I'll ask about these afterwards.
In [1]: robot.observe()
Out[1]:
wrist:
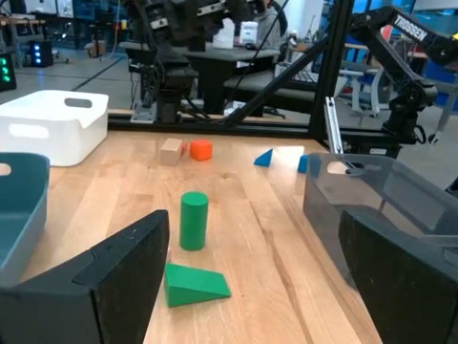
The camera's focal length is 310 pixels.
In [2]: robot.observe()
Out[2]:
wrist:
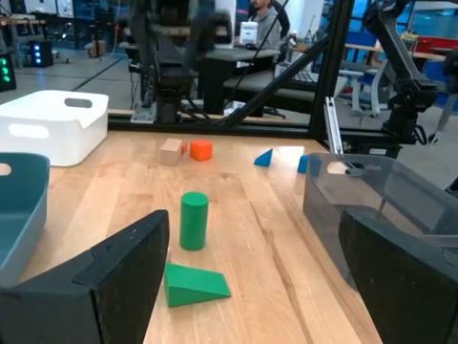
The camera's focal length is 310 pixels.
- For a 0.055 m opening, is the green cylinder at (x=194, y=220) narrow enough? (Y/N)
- Y.
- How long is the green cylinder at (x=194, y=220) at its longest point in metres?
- 0.065 m.
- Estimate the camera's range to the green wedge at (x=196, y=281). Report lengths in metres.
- 0.284 m.
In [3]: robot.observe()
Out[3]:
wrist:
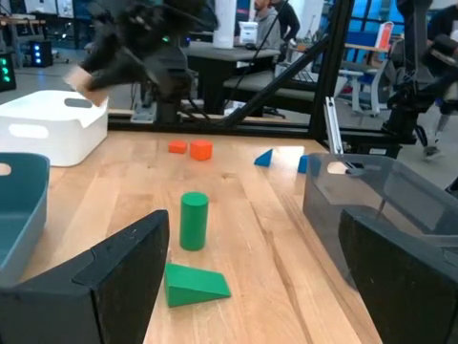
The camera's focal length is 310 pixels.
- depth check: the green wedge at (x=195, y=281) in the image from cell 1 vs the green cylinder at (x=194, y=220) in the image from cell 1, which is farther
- The green cylinder.
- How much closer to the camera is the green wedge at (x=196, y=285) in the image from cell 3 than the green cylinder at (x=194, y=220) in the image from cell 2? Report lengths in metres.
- 0.048 m.
